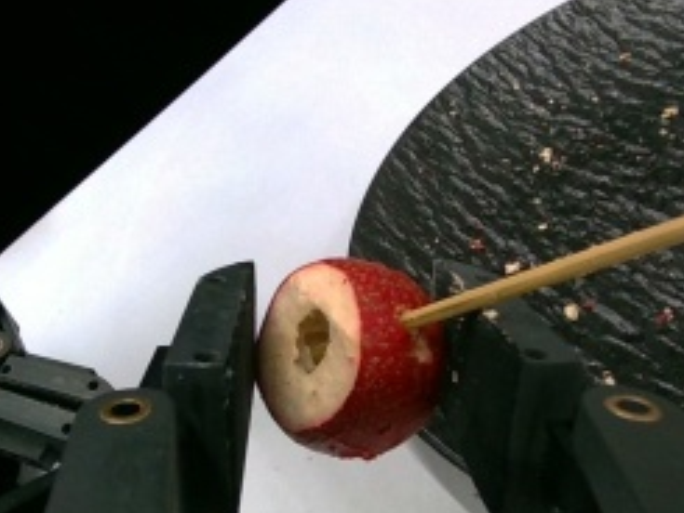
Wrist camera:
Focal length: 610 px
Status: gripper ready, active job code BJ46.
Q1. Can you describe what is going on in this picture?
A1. A dark gripper holds a round red fruit with a pale cut face and a hole in it, while a thin pointed stick touches its skin. Beside it is a dark, textured round surface scattered with small crumbs, resting on a white surface. The upper left corner of the view is black.

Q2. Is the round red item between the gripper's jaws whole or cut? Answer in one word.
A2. Cut

Q3. Looking at this photo, is point 291,204 farther from the camera than point 252,146?
A3. No.

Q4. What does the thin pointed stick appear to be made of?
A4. It appears to be made of wood or bamboo.

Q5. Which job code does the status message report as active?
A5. The active job code is BJ46.

Q6. Of point 623,277 and the cored fruit at 350,358, which lies nearer to the camera?
A6. cored fruit at 350,358

